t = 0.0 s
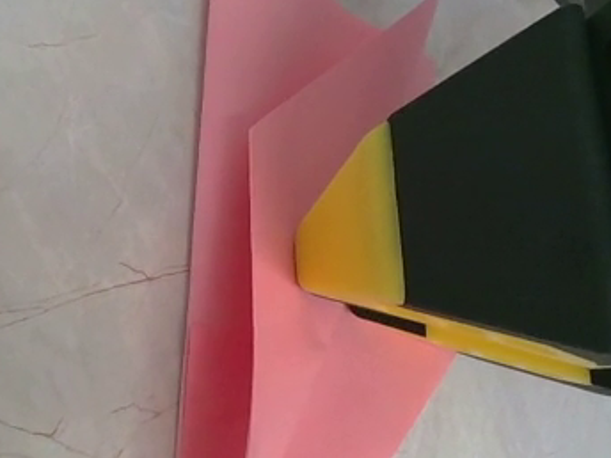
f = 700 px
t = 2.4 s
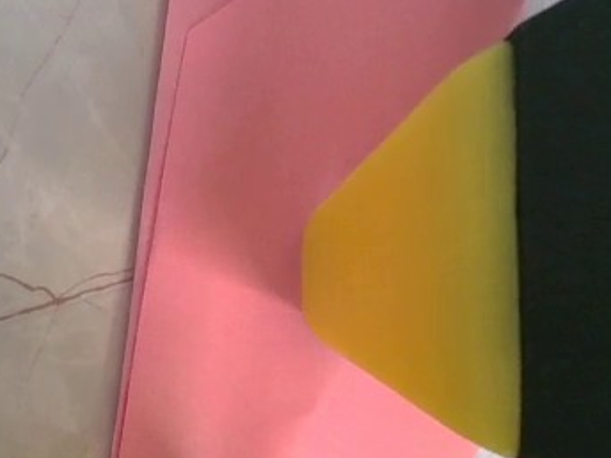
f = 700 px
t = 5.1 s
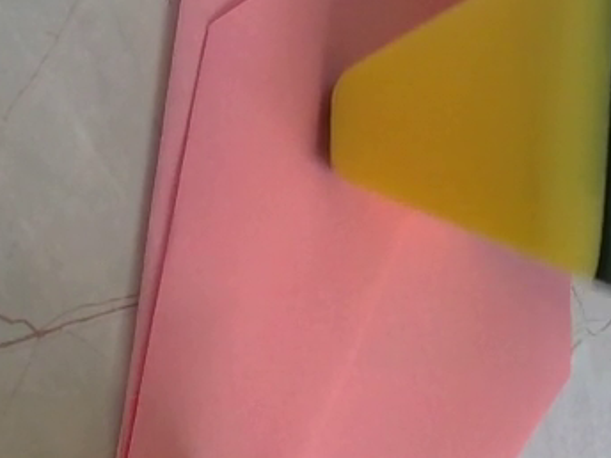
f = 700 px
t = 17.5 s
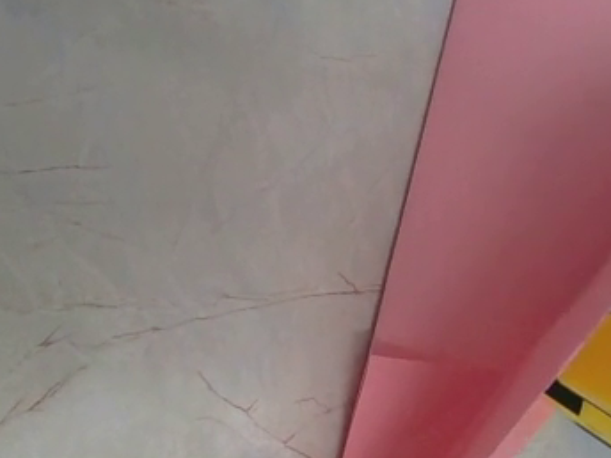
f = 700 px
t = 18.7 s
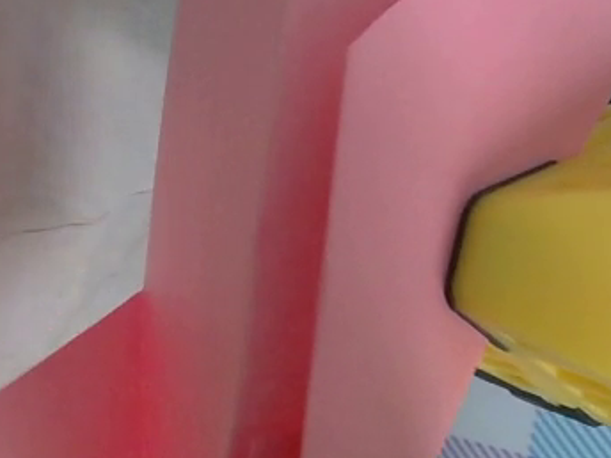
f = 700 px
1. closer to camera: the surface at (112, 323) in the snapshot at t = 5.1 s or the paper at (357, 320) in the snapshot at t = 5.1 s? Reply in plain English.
The surface at (112, 323) in the snapshot at t = 5.1 s, by the look of it.
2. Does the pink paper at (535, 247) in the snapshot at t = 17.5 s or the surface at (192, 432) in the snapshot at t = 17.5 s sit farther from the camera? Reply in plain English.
The farther one is the pink paper at (535, 247) in the snapshot at t = 17.5 s.
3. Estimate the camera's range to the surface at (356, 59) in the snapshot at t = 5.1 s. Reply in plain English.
10.8 centimeters from the camera.
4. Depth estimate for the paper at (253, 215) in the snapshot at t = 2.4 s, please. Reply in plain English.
The camera is 9.9 centimeters from the paper at (253, 215) in the snapshot at t = 2.4 s.
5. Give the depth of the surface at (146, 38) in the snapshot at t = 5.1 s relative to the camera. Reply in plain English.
The surface at (146, 38) in the snapshot at t = 5.1 s sits about 8.3 centimeters away.
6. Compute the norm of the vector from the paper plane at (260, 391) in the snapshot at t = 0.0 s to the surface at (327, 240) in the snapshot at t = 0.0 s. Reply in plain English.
Approximately 4.2 centimeters.
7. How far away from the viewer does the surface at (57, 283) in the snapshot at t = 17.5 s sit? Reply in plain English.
It's roughly 12.3 centimeters from the lens.
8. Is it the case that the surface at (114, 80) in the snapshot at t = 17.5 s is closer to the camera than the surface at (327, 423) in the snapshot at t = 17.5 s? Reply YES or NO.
YES.
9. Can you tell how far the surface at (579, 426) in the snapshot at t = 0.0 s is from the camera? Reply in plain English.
I'd estimate 26.2 centimeters.
